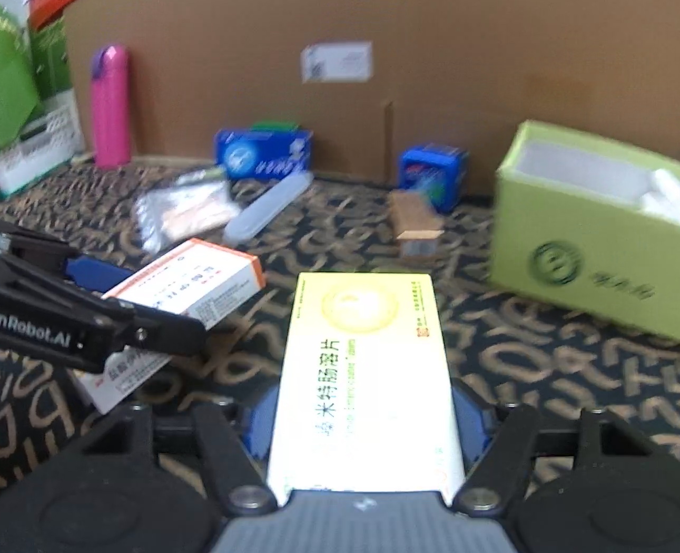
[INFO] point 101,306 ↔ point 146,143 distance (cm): 55.6
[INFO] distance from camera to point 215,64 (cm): 43.9
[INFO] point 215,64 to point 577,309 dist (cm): 49.0
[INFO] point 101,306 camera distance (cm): 12.1
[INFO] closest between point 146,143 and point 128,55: point 128,55
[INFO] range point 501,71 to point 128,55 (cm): 54.3
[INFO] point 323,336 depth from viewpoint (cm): 14.9
